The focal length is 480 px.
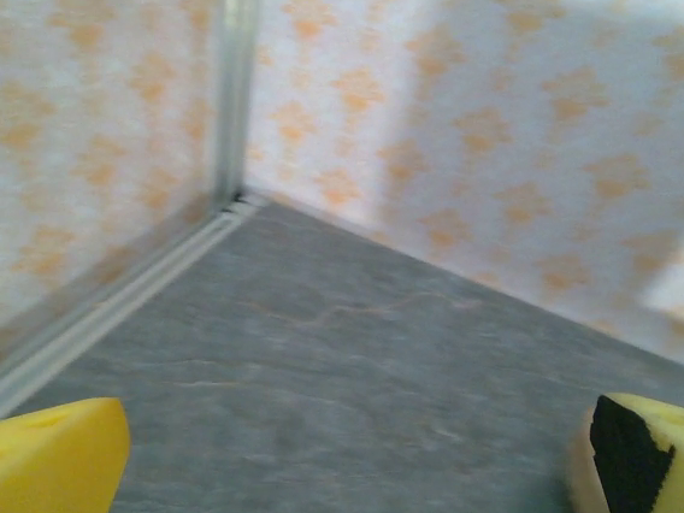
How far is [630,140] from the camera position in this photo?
0.446 m

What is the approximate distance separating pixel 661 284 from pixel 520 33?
0.306 m

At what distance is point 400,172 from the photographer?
55.5 cm

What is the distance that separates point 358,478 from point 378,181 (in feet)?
1.120

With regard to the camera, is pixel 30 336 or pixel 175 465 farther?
pixel 30 336

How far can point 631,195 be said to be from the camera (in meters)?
0.470

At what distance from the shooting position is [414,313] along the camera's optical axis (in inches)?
19.35

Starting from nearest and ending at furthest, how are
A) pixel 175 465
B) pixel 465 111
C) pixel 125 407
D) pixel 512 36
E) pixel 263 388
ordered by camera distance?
pixel 175 465 < pixel 125 407 < pixel 263 388 < pixel 512 36 < pixel 465 111

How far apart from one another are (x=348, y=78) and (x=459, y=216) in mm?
202

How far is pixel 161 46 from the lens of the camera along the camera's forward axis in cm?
45.3

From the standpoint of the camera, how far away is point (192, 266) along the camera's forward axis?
1.596ft

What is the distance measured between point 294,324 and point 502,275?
0.269 meters

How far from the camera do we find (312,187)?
61.1 cm

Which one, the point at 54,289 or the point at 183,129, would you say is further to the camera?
the point at 183,129

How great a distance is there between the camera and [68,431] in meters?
0.079

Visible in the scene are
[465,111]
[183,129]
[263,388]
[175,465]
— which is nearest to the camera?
[175,465]

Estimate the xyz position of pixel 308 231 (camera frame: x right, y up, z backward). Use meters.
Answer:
(-0.040, 0.030, -0.573)

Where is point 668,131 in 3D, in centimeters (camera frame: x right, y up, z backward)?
(30.6, 11.6, -43.0)

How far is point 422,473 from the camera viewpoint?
0.353 metres

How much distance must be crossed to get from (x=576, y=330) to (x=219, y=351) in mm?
380

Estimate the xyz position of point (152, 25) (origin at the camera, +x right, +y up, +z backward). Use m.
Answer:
(-0.175, 0.212, -0.431)

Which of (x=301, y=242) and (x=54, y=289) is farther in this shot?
(x=301, y=242)

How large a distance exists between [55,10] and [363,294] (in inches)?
14.02
